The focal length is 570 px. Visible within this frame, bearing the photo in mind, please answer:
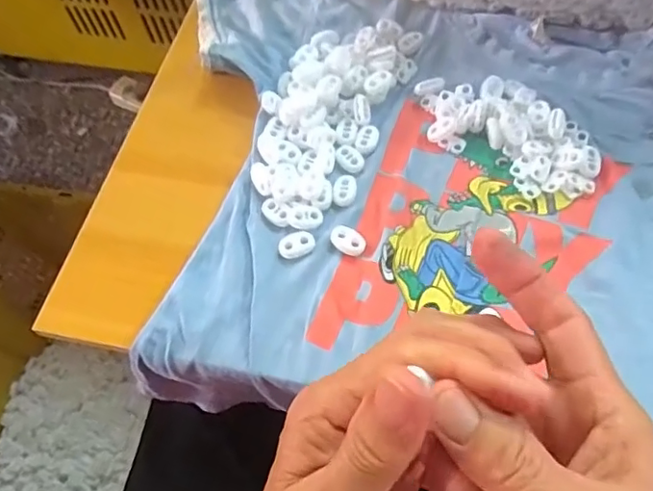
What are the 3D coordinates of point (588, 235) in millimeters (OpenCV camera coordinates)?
(161, -6, 344)

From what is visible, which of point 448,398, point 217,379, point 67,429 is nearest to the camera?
point 448,398

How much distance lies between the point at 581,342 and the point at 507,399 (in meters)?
0.041

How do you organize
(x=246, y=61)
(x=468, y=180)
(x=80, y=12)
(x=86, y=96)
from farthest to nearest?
(x=86, y=96) > (x=80, y=12) > (x=246, y=61) > (x=468, y=180)

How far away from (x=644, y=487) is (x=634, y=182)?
0.241m

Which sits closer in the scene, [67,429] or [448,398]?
[448,398]

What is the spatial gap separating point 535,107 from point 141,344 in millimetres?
295

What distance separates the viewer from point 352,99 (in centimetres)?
40.2

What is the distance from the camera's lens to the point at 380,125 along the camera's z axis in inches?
15.59

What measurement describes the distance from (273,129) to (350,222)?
90 millimetres

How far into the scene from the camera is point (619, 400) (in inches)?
7.61

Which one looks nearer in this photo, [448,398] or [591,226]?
[448,398]

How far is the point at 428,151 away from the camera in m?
0.386

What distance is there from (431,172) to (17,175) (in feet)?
3.125

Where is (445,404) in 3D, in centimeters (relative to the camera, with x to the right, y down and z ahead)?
(3.9, 5.2, 18.5)

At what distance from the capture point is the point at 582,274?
334 millimetres

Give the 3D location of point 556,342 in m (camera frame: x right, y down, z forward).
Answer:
(0.085, 0.036, 0.208)

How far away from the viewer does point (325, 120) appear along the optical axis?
39.6 cm

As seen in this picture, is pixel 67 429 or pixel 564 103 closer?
pixel 564 103

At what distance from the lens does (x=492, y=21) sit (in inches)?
16.96

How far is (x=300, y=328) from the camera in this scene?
13.10 inches

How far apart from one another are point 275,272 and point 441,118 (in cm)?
15.7

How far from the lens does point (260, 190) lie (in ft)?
1.231
